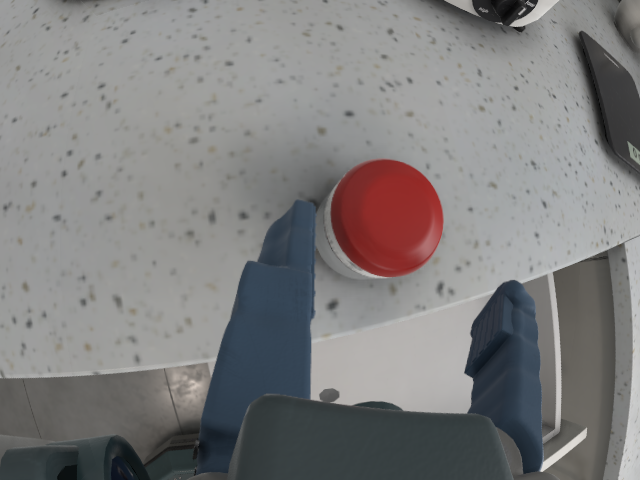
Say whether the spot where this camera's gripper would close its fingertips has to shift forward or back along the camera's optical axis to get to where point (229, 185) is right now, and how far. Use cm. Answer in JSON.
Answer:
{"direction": "forward", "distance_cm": 5.2}

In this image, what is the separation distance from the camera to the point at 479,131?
250 mm

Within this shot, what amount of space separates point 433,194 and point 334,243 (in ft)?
0.188

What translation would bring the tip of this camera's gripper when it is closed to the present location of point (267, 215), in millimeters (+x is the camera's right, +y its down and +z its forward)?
(-27, -13, 54)

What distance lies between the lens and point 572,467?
37.8 cm

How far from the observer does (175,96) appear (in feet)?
0.666

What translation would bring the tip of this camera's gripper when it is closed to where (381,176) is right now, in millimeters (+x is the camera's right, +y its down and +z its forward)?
(35, -28, 6)

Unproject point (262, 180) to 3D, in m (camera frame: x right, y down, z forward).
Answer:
(-0.037, -0.038, 0.207)

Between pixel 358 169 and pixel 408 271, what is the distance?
5.6 cm

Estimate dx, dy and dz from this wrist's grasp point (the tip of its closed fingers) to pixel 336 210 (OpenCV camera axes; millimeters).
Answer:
(13, -12, 6)

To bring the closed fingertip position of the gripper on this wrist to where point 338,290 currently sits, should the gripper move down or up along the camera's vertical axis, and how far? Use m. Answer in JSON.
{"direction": "down", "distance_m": 0.034}

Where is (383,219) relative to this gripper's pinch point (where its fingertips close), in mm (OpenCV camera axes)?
(35, -7, 3)

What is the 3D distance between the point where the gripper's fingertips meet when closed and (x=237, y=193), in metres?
0.075

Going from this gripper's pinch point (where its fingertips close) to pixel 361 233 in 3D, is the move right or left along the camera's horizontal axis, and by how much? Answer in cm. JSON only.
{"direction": "right", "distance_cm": 2.5}

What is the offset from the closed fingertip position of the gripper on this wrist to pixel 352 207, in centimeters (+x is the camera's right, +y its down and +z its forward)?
(2.1, -1.3, 0.2)

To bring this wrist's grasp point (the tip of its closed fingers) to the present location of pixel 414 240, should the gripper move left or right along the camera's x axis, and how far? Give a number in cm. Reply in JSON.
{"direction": "right", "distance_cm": 5.1}

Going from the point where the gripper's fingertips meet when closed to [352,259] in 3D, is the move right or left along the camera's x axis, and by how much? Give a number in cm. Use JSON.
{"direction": "right", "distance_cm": 2.1}

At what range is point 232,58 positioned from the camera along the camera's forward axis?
0.215 m

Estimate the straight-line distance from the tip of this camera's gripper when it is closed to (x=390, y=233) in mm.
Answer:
39

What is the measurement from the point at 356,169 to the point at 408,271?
0.057m
